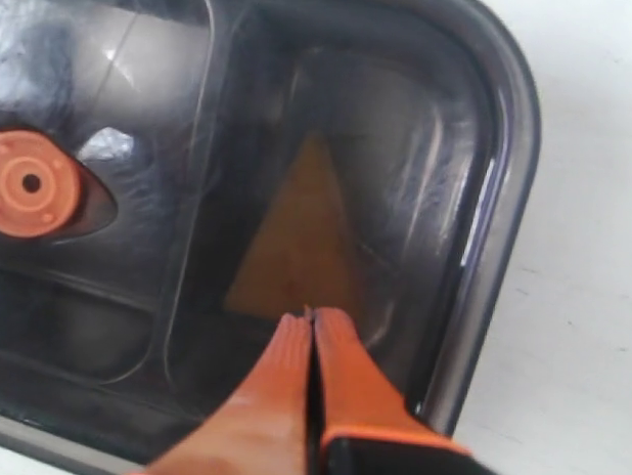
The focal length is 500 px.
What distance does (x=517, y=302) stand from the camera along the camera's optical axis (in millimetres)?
197

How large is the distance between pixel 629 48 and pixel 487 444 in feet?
0.521

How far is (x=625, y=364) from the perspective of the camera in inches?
7.70

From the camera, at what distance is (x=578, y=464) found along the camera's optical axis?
0.675ft

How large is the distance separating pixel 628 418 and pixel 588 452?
0.021 m

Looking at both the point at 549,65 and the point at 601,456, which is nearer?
the point at 549,65

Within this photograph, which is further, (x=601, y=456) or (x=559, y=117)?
(x=601, y=456)

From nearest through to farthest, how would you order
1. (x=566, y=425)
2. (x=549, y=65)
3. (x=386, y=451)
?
(x=386, y=451) → (x=549, y=65) → (x=566, y=425)

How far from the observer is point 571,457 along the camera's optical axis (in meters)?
0.206

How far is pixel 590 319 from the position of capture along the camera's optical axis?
0.637 ft

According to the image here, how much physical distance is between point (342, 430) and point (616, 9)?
0.177 meters

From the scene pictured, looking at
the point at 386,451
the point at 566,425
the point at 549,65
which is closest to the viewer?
the point at 386,451

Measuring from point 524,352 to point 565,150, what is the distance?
79 millimetres

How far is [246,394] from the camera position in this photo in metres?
0.081

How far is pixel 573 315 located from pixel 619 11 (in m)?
0.110

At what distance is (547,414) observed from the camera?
0.204 meters

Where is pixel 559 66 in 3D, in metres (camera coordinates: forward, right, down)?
(0.179, 0.087, -0.061)

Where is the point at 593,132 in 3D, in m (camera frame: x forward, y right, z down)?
(0.182, 0.100, -0.038)

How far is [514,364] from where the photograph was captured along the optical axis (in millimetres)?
202

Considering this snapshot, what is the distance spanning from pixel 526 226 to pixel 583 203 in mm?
21

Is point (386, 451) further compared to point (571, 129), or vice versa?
point (571, 129)

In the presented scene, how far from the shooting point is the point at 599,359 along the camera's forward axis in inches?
7.74

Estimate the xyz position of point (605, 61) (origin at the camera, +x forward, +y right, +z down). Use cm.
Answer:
(17.7, 10.2, -6.2)
